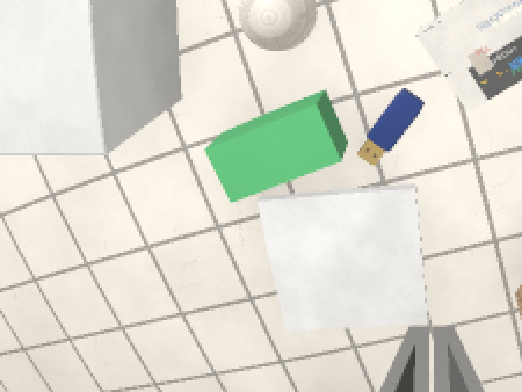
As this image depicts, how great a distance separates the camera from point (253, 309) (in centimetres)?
40.1

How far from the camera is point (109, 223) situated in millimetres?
401

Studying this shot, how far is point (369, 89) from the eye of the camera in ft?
1.065

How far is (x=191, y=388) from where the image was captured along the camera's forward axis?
1.460 ft
